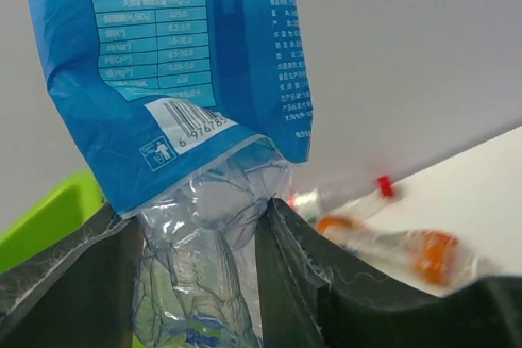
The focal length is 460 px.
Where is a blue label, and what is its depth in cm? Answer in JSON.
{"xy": [172, 58], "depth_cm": 11.9}
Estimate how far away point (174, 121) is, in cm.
11.3
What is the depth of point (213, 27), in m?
0.122
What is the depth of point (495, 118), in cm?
62.3
